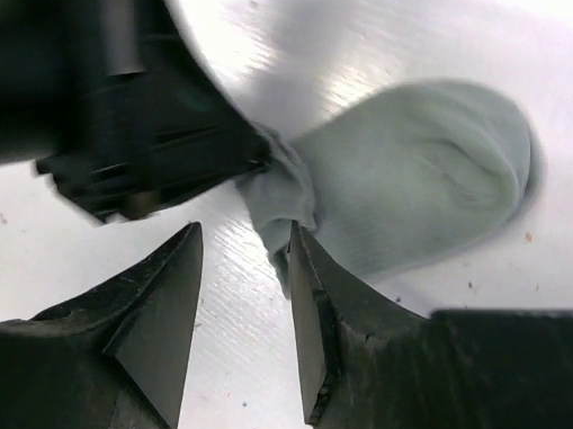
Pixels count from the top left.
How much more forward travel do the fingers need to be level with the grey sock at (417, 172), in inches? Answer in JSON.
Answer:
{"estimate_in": 2.1}
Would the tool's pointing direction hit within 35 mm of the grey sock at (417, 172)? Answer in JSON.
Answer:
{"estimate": false}
